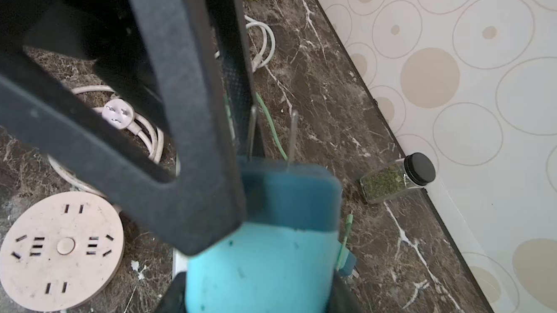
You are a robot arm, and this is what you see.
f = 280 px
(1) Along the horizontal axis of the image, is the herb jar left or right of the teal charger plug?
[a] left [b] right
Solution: [b] right
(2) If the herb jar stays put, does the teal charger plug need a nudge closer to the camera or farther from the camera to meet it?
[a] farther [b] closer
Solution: [a] farther
